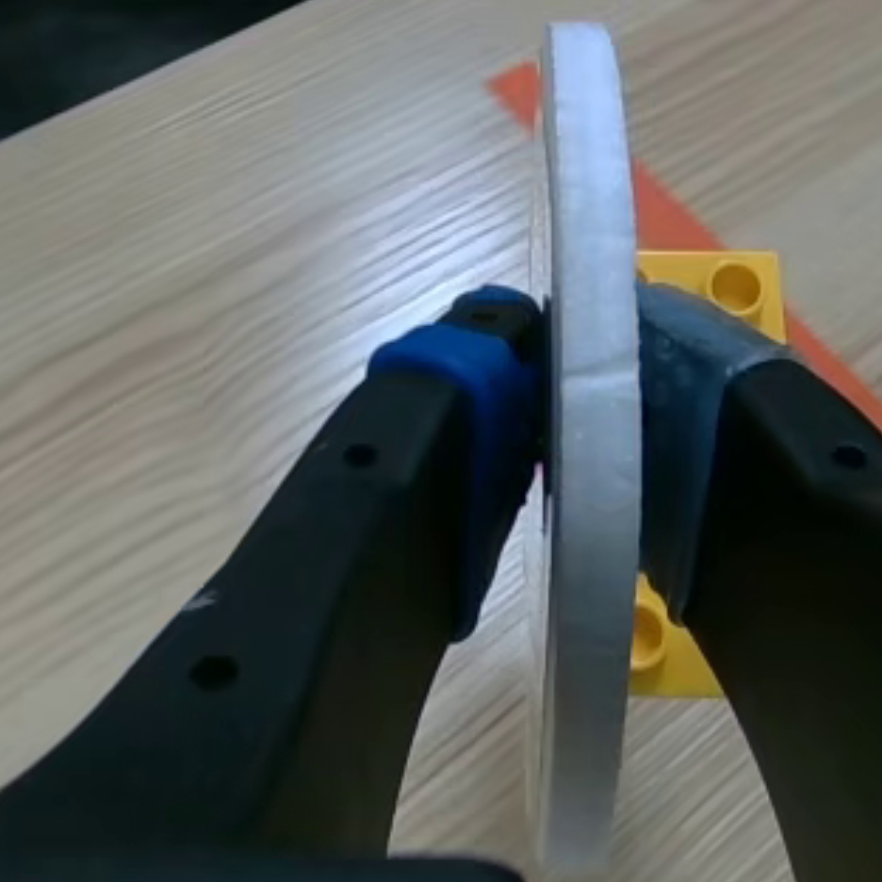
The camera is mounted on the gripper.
What length does the white disc have?
Answer: 10.6 centimeters
How far away does the white disc sit from the point where this was shot?
Answer: 11.8 centimeters
